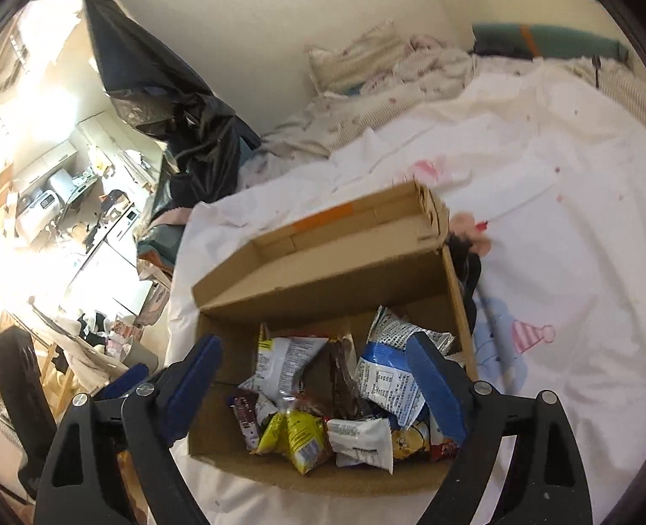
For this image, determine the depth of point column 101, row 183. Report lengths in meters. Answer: 2.16 metres
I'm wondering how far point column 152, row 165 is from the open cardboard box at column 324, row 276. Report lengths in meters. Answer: 3.55 metres
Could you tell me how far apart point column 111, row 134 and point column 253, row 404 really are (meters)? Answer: 3.64 metres
